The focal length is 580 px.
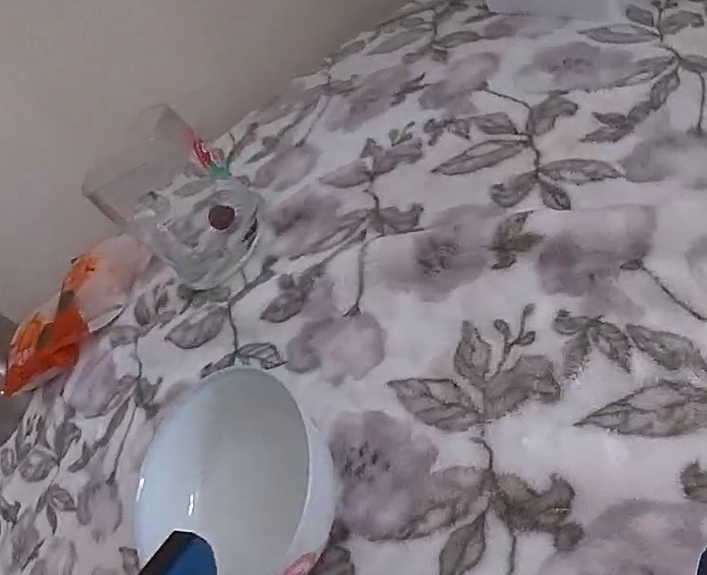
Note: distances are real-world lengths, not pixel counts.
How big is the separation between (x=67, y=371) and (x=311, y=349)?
0.289 meters

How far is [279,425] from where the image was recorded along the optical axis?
0.863 ft

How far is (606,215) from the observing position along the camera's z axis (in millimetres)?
259

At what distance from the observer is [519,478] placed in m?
0.215

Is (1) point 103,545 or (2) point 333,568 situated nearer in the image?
(2) point 333,568

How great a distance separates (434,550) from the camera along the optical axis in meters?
0.220

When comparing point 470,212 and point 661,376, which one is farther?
point 470,212

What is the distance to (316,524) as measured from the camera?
210 millimetres

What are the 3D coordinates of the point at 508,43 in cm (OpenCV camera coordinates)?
(10.5, -18.1, 38.6)

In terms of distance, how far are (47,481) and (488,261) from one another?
39.0 cm

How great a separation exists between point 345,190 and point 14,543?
401 mm

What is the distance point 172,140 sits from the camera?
34.8 cm

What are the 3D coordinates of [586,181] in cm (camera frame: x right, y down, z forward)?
(11.8, -5.8, 28.0)

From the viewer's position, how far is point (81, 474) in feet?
1.277

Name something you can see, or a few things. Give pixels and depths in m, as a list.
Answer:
- white ceramic bowl (234,483): 0.269 m

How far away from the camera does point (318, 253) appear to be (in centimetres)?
36.0

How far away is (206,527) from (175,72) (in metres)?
0.424

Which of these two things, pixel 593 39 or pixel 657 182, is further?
pixel 593 39
